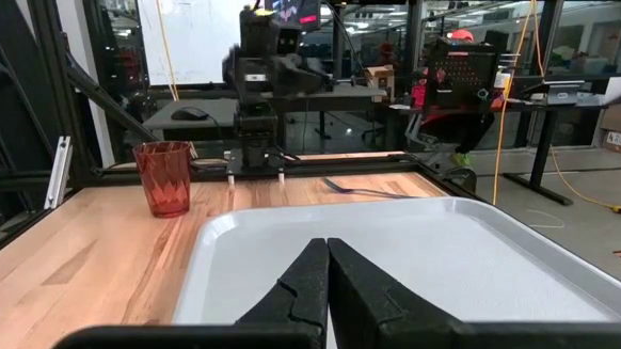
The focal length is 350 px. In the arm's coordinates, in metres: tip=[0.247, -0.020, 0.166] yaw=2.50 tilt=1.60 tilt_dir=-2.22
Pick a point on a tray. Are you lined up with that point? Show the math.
Tray: pixel (461, 256)
Spot straight below the gripper: below the image
Gap right in the image ≈ 0.207 m
Gap up in the image ≈ 0.299 m
Image right, in the arm's axes = (cos(yaw), sin(yaw)) = (cos(2.50), sin(2.50)) = (-0.801, 0.598)
Image up, in the arm's axes = (-sin(yaw), cos(yaw)) = (-0.598, -0.801)
Move = gap right * image right + gap up * image up = 0.207 * (-0.801, 0.598) + 0.299 * (-0.598, -0.801) = (-0.345, -0.116) m
New position = tip + move = (0.247, -0.020) + (-0.345, -0.116) = (-0.098, -0.136) m
Length of the move = sqrt((-0.345)^2 + (-0.116)^2) = 0.364 m
Lined up (within 0.02 m)? 0.364 >= 0.02, so no
